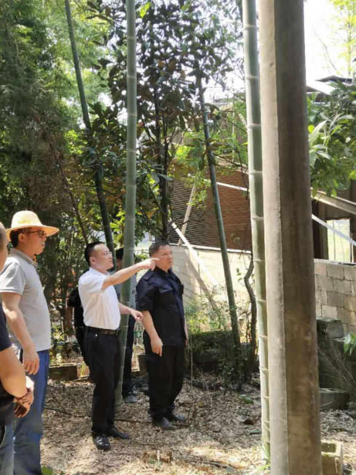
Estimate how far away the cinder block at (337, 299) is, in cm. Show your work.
Edges: (327, 295), (350, 300)
True size ≈ 30.2 cm
Size in the image = sqrt((350 - 327)^2 + (300 - 295)^2) = 24 px
Focal length ≈ 540 px
Distance from the camera = focal length * true size / size in the image = 540 * 30.2 / 24 = 679.5 cm
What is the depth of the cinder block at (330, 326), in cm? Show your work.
Edges: (316, 328), (343, 328)
True size ≈ 26.6 cm
Size in the image = 343 - 316 = 27 px
Distance from the camera = focal length * true size / size in the image = 540 * 26.6 / 27 = 532.0 cm
